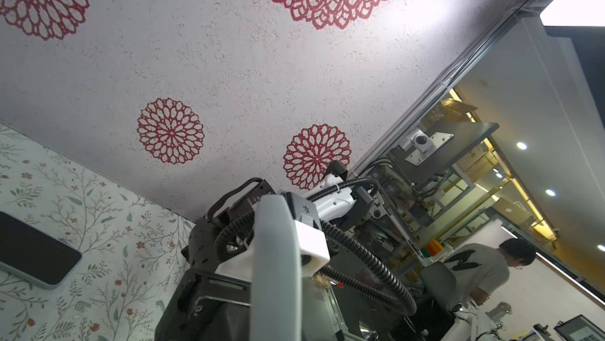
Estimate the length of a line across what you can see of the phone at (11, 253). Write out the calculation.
Physical size ~ 7.8 cm
Edge pixels: (4, 270), (26, 224)
Size in the image = sqrt((26 - 4)**2 + (270 - 224)**2) = 51 px
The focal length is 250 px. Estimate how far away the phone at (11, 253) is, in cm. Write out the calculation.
Depth = focal length * physical size / size in the image = 250 * 7.8 / 51 = 38.2 cm
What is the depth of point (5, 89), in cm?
56.5
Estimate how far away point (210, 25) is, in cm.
56.1
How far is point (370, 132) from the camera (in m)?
0.731
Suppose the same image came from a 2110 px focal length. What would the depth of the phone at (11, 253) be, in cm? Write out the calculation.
Depth = focal length * physical size / size in the image = 2110 * 7.8 / 51 = 322.7 cm
